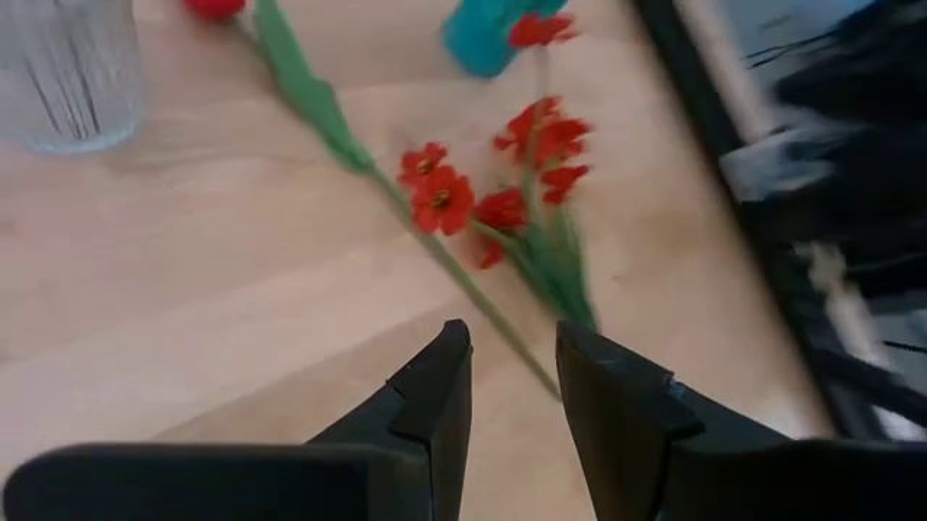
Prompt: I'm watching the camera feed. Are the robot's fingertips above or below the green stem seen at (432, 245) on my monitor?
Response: below

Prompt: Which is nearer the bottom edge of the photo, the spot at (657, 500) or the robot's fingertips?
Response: the spot at (657, 500)

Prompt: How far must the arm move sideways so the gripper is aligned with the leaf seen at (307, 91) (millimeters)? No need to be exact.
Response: left: 95 millimeters

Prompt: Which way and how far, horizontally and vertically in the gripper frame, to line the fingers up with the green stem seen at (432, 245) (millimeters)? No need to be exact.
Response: left: 32 millimeters / down: 28 millimeters

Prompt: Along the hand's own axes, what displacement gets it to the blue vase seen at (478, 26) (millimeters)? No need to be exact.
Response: left: 4 millimeters / up: 98 millimeters / forward: 241 millimeters

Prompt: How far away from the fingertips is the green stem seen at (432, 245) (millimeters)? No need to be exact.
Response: 175 millimeters

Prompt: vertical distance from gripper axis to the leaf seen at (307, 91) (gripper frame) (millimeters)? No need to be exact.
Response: up: 58 millimeters

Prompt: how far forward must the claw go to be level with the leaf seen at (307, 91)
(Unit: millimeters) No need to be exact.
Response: 167 millimeters

